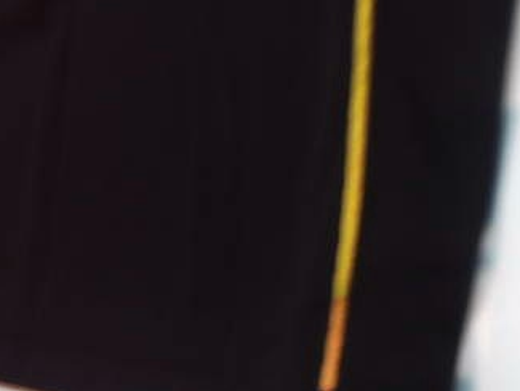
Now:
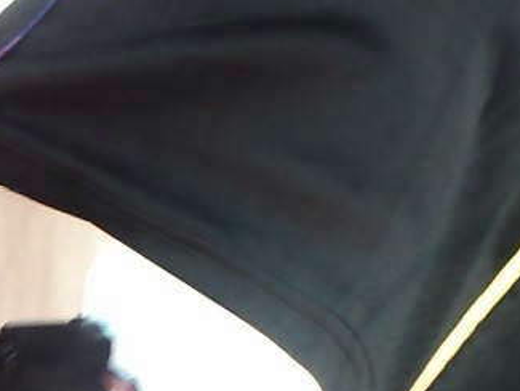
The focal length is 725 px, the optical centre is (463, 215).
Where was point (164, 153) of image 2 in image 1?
out of view
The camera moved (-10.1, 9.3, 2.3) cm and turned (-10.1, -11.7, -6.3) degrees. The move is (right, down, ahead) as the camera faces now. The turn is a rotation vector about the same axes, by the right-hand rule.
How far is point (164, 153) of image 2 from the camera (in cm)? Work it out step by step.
Match in image 1: out of view, so can't triangulate
Depth by eye ~ 32.3 cm
